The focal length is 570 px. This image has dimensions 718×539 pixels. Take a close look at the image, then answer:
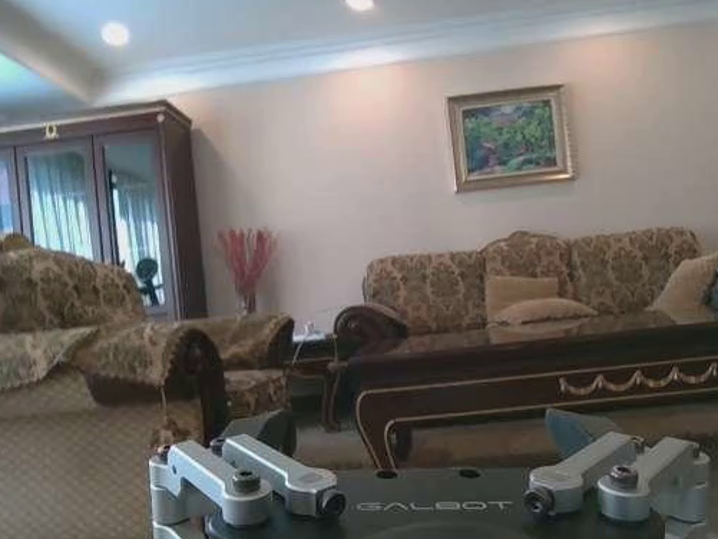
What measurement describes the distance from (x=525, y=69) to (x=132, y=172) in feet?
9.071

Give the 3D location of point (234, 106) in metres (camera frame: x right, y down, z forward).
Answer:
(-0.901, -1.178, 4.184)

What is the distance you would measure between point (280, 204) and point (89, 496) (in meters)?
2.713

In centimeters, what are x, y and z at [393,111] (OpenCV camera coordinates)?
(24.6, -112.1, 404.2)

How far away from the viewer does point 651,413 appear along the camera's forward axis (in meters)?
2.561

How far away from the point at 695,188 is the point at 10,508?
410.2 cm

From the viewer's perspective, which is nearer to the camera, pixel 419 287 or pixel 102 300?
pixel 102 300

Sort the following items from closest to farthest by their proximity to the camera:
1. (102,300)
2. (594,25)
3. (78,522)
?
1. (78,522)
2. (102,300)
3. (594,25)

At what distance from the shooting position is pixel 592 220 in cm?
381.9

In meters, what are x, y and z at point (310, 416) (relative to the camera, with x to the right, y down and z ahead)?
(-0.311, 0.941, 3.603)

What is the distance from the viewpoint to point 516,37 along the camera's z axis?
13.000 ft

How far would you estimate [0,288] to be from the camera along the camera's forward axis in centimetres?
179.3

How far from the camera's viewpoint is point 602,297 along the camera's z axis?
3.413m

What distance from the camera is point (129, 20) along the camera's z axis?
11.982 feet

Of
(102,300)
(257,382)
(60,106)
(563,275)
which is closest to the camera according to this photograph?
(257,382)

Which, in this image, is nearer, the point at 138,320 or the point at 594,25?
the point at 138,320

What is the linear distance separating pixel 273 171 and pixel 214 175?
1.420 feet

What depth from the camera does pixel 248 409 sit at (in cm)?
184.5

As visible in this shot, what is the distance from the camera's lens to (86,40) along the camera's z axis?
3846 millimetres

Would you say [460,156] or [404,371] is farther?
[460,156]

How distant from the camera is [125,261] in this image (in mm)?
3747

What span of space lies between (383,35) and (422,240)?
1.485 meters

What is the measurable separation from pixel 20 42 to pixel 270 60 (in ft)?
5.081
